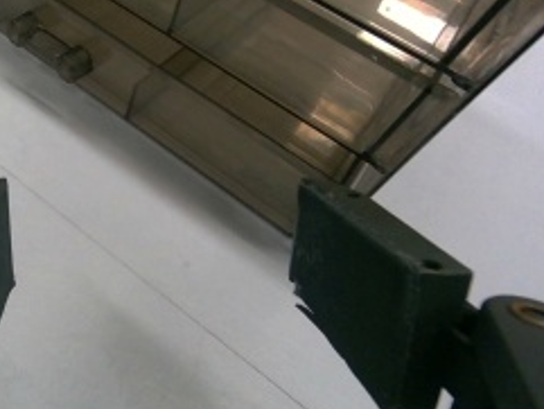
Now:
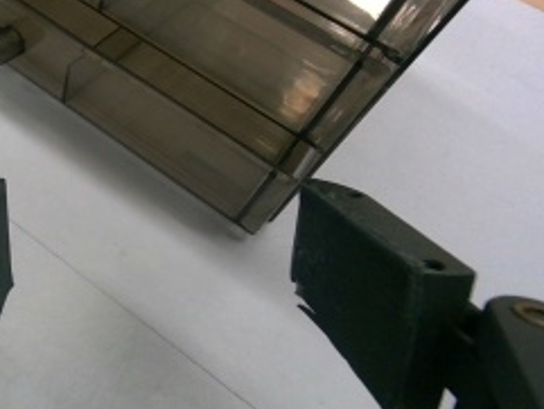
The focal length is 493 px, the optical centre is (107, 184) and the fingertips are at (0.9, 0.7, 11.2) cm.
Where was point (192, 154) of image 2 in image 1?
[251, 170]
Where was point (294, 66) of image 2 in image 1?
[360, 90]
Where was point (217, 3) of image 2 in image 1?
[279, 25]
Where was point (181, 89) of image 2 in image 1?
[242, 106]
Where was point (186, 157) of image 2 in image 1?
[244, 173]
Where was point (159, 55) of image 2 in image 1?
[221, 74]
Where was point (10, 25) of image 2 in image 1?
[79, 46]
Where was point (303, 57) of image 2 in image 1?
[370, 82]
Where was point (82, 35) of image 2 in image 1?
[148, 53]
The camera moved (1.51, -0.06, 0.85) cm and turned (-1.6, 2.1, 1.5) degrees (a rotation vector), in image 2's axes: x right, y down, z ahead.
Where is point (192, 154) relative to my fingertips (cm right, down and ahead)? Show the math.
Same point in image 1: (251, 170)
Lens distortion: small
Corrected for the turn = (251, 170) rotated by (1.6, -2.1, -1.5) degrees = (231, 153)
Disparity in x = 231 - 192 = 39 px
Pixels from centre = 231 - 107 = 124 px
Depth = (focal length * move right - pixels from centre * move ahead) / disparity = (493 * 1.51 - 124 * 0.85) / 39 = (744.43 - 105.4) / 39 = 639.03 / 39 = 16.4 cm
Right of the camera = (x - centre x) * depth / focal length = (192 - 107) * 16.4 / 493 = 2.8 cm
Down from the camera = (y - centre y) * depth / focal length = (154 - 184) * 16.4 / 493 = -1.0 cm
Offset = (right, down, depth) - fingertips = (2.8, -1.0, 16.4) - (0.9, 0.7, 11.2) = (1.9, -1.7, 5.2) cm
If I closed now, would that point be between the fingertips? no
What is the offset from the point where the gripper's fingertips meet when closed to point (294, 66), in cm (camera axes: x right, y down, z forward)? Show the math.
Same point in image 1: (360, 90)
Lens distortion: small
Corrected for the turn = (360, 90) rotated by (1.6, -2.1, -1.5) degrees = (336, 71)
Disparity in x = 336 - 294 = 42 px
Pixels from centre = 336 - 107 = 229 px
Depth = (focal length * move right - pixels from centre * move ahead) / disparity = (493 * 1.51 - 229 * 0.85) / 42 = (744.43 - 194.65) / 42 = 549.78 / 42 = 13.1 cm
Right of the camera = (x - centre x) * depth / focal length = (294 - 107) * 13.1 / 493 = 5.0 cm
Down from the camera = (y - centre y) * depth / focal length = (66 - 184) * 13.1 / 493 = -3.1 cm
Offset = (right, down, depth) - fingertips = (5.0, -3.1, 13.1) - (0.9, 0.7, 11.2) = (4.1, -3.8, 1.9) cm
If I closed now, would that point be between the fingertips? no
